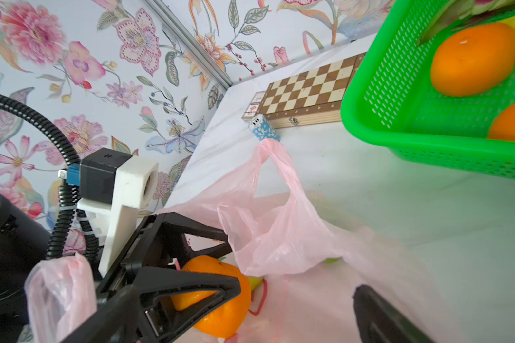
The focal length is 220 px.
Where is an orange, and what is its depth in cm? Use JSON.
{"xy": [473, 59], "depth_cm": 24.1}
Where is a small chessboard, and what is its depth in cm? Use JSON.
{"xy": [303, 99], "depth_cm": 45.0}
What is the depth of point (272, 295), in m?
0.321
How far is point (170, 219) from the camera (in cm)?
22.9
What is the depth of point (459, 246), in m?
0.218
